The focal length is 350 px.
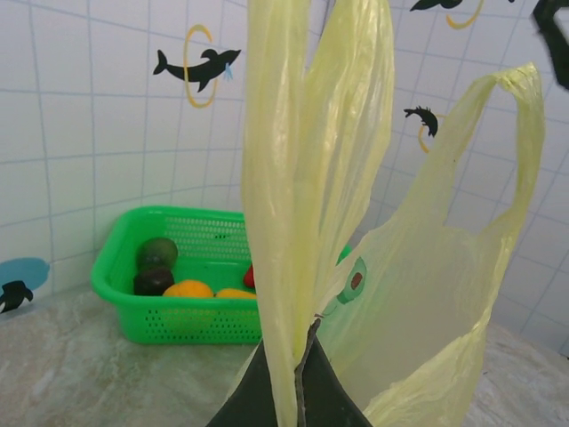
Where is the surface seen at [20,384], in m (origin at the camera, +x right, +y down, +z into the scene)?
(-0.280, 0.180, 0.366)

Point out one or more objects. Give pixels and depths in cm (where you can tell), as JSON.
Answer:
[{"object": "free handle", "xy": [511, 116]}, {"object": "green basket", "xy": [177, 325], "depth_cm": 42.4}]

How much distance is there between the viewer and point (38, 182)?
451mm

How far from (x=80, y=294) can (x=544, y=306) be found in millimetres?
815

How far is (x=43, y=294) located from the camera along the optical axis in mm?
510

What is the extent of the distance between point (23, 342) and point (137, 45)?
0.411 m

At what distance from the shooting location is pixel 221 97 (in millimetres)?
641

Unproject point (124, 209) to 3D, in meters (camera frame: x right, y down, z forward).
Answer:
(-0.259, -0.009, 0.568)

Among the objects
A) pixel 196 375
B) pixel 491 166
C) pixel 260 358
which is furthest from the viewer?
pixel 491 166

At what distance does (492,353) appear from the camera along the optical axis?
562 millimetres

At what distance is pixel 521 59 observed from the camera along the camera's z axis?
2.006 ft

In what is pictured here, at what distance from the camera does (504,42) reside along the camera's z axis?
621 mm

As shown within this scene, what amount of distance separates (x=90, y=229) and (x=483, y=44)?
757 millimetres

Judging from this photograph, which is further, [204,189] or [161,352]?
[204,189]

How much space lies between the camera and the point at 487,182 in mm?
681

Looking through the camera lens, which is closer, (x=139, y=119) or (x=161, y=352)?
(x=161, y=352)

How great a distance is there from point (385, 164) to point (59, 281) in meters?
0.672

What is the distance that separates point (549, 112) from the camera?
601mm
